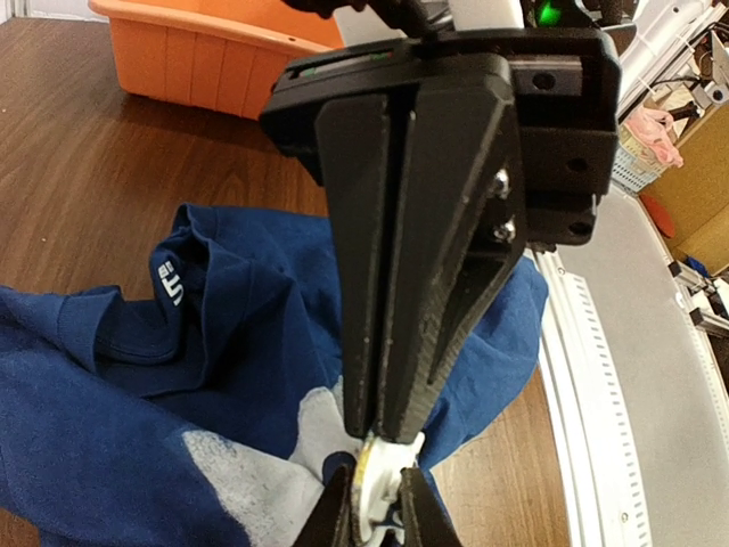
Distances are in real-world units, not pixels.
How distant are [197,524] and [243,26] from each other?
0.997 feet

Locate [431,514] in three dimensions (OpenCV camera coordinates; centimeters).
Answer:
(1.2, 4.7, 6.8)

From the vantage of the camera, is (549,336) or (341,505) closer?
(341,505)

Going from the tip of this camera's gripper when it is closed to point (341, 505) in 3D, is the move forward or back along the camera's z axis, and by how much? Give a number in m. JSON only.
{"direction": "back", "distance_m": 0.021}

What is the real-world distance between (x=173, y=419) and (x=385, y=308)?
0.10 meters

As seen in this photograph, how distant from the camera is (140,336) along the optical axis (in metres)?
0.17

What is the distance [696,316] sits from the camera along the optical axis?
54.6cm

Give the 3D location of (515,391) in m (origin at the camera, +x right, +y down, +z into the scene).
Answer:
(0.094, 0.071, 0.237)

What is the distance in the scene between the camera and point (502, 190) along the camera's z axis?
86 mm

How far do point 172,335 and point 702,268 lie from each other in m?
2.86

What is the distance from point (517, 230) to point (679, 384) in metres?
0.53

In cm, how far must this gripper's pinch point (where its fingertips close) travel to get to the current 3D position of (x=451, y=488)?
16.3

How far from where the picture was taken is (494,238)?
10.6 cm

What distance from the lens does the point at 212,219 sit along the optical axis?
232mm

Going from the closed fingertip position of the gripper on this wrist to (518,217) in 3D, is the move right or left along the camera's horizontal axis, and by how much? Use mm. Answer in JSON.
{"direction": "right", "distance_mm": 41}

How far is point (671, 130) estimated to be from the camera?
718mm

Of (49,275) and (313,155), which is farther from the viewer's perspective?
(49,275)

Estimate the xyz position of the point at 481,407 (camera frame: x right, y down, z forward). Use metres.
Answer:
(0.066, 0.076, 0.224)

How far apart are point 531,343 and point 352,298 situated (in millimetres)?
228

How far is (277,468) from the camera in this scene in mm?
121

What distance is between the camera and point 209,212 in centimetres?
23.3

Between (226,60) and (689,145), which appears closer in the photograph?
(226,60)

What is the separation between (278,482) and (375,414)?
2.56 inches

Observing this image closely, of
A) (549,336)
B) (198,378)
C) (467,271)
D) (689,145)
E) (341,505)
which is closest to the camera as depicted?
(341,505)

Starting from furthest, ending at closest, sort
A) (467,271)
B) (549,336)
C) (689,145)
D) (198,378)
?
(689,145) → (549,336) → (198,378) → (467,271)

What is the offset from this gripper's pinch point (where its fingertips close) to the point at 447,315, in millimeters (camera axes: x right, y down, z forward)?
(18, -45, 5)

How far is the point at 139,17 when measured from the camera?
0.654 ft
